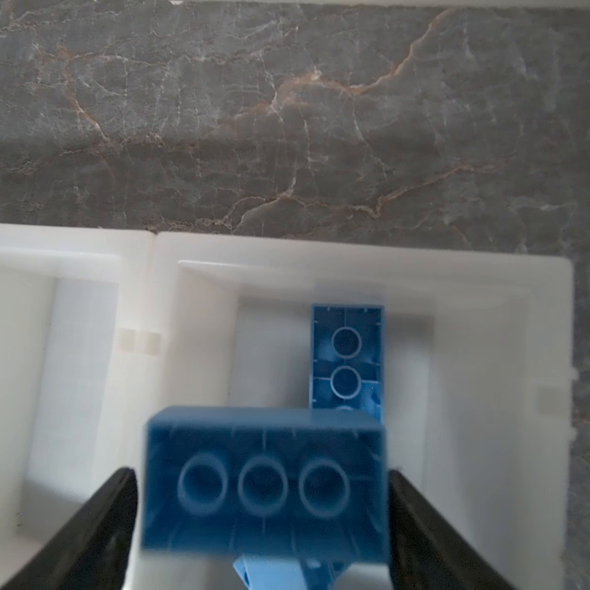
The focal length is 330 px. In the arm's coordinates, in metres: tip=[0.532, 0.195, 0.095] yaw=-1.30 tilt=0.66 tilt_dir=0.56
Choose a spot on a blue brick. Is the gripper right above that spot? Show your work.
Blue brick: pixel (262, 474)
Going straight down, the gripper lands at: (256, 483)
Gap right in the image ≈ 0.007 m
Gap up in the image ≈ 0.010 m
Image right, in the arm's axes = (cos(yaw), sin(yaw)) = (cos(-1.30), sin(-1.30)) = (0.267, -0.964)
Image up, in the arm's axes = (-sin(yaw), cos(yaw)) = (0.964, 0.267)
Move = gap right × image right + gap up × image up = 0.007 × (0.267, -0.964) + 0.010 × (0.964, 0.267) = (0.012, -0.004) m
Target = tip + move = (0.532, 0.195) + (0.012, -0.004) = (0.544, 0.191) m
Distance to move = √(0.012² + (-0.004)²) = 0.013 m
Lined up (within 0.02 m)? 0.013 < 0.02, so yes
